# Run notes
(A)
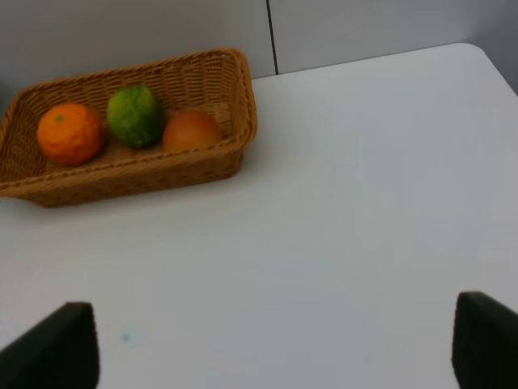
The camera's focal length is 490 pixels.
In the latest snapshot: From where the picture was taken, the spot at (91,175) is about 19.3 inches away.
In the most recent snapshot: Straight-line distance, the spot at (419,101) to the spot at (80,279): 17.1 inches.
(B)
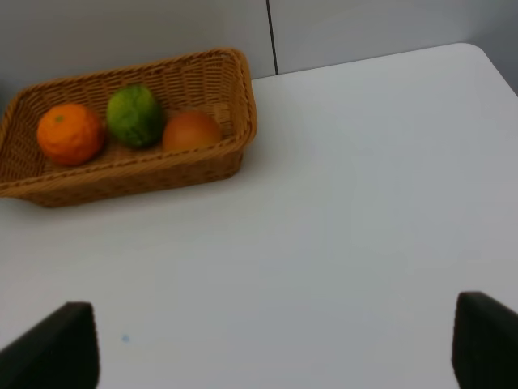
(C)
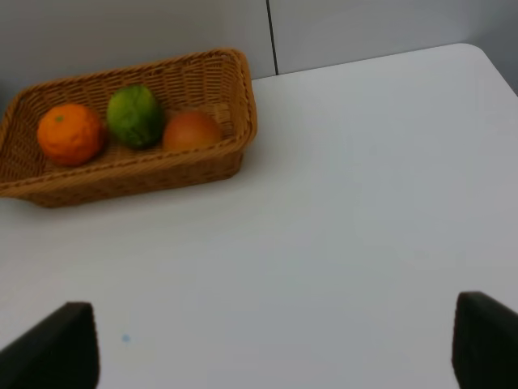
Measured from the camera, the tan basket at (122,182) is 20.6 inches away.
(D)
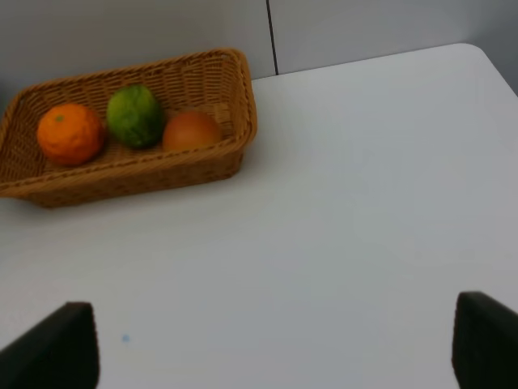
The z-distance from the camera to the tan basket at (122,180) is 20.4 inches.
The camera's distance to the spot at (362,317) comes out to 16.2 inches.
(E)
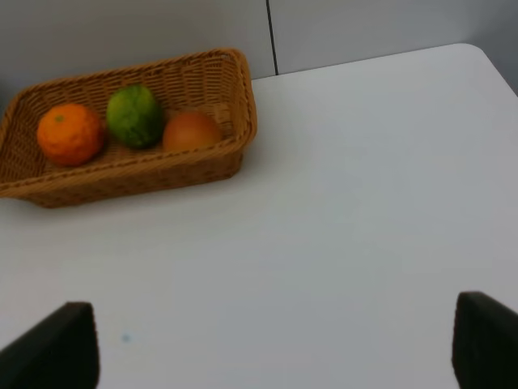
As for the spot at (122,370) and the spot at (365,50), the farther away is the spot at (365,50).
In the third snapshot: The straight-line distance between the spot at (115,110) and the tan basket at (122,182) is 3.6 inches.
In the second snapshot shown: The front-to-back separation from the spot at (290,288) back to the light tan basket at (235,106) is 6.0 inches.
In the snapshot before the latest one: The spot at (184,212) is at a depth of 20.8 inches.
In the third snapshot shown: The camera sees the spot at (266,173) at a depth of 21.7 inches.
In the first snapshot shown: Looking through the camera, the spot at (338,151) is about 21.9 inches away.
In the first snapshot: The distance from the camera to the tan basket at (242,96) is 22.1 inches.
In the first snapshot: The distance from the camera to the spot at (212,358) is 16.0 inches.
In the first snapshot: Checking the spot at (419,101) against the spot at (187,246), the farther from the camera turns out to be the spot at (419,101).
